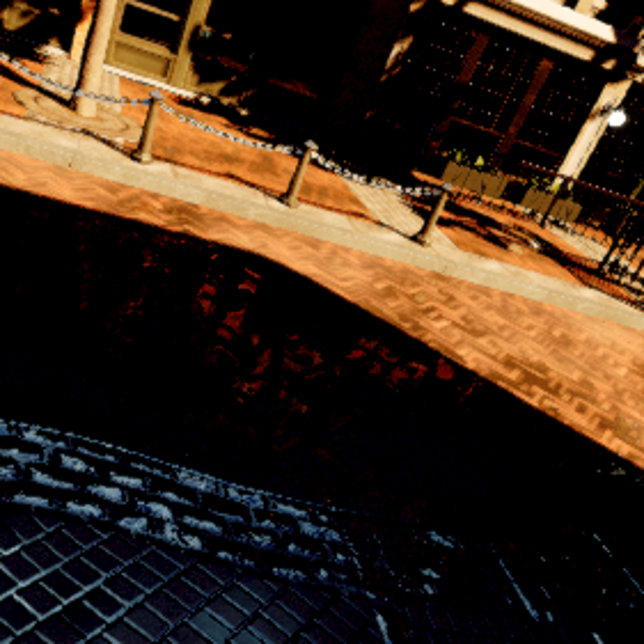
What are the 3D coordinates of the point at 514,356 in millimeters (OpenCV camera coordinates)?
(2011, 410, 8266)

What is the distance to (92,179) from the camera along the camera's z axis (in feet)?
26.9

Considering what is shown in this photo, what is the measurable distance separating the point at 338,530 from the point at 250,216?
5.72m

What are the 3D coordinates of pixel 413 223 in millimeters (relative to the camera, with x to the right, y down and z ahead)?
(1304, -1443, 11574)

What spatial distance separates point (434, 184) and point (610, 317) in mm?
5464

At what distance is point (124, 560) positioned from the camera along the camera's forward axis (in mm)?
3271

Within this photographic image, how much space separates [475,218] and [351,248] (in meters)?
4.92

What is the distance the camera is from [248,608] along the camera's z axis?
128 inches

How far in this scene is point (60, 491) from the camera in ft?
11.5

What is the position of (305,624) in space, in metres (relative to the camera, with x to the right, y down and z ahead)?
(-0.09, 1.41, 3.32)

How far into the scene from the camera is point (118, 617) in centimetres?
296

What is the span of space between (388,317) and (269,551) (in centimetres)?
448

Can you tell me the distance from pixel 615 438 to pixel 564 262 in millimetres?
6559

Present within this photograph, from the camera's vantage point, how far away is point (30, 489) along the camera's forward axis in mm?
3451

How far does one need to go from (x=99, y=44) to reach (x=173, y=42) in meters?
4.56

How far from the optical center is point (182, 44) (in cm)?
1382

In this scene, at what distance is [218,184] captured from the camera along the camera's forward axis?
944cm

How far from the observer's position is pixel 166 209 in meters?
8.23
